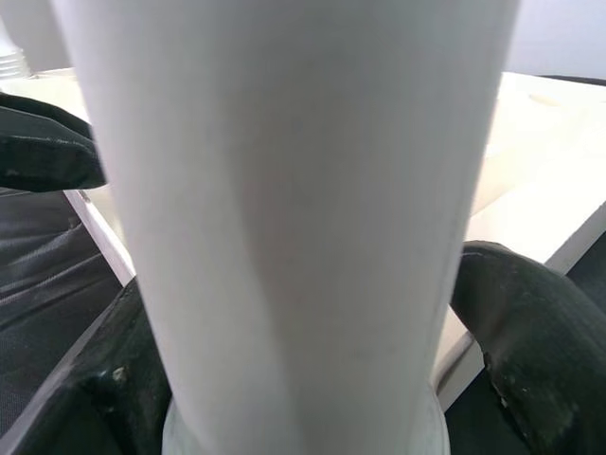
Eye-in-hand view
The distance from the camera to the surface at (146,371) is 6 centimeters.
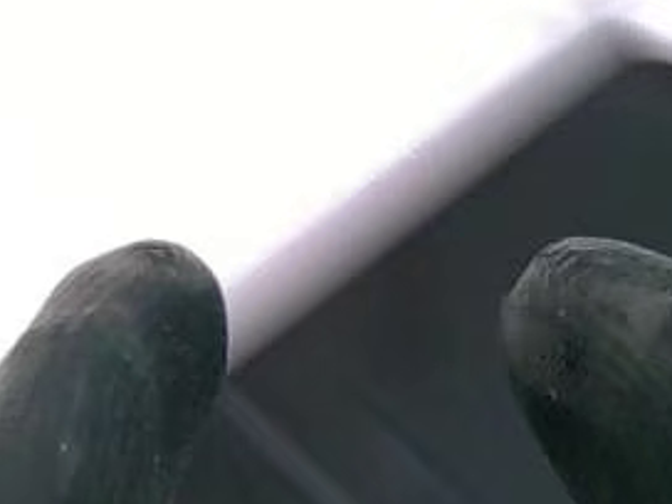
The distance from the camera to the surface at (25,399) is 7 centimeters.
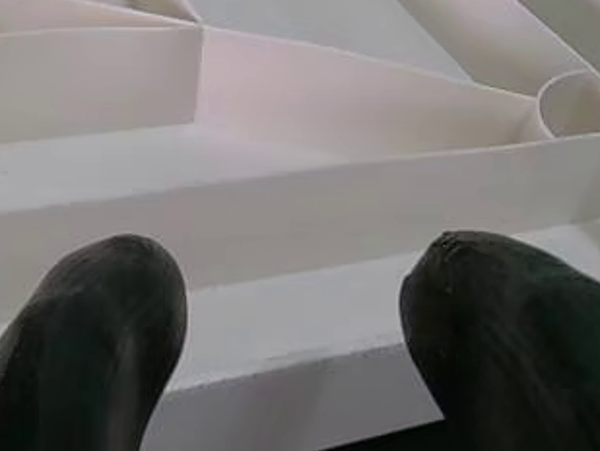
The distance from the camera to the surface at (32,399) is 6 centimeters.
